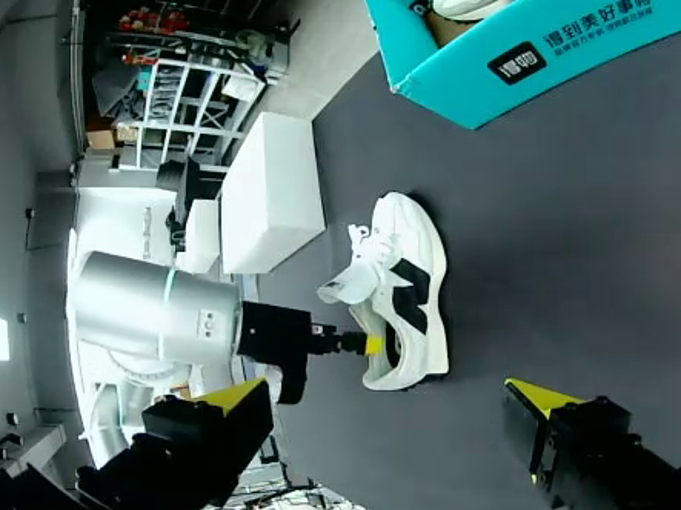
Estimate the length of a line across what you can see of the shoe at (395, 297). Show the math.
Actual size ≈ 24.5 cm
Edge pixels: (358, 226), (435, 374)
Apparent size = √((435 - 358)² + (374 - 226)²) = 167 px
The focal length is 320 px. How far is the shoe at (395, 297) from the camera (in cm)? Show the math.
Distance from the camera = focal length · actual size / apparent size = 320 · 24.5 / 167 = 46.9 cm
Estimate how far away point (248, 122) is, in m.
3.566
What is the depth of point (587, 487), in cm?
4.7
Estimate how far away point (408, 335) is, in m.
0.421
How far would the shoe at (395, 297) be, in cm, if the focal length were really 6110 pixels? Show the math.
Distance from the camera = focal length · actual size / apparent size = 6110 · 24.5 / 167 = 896.4 cm
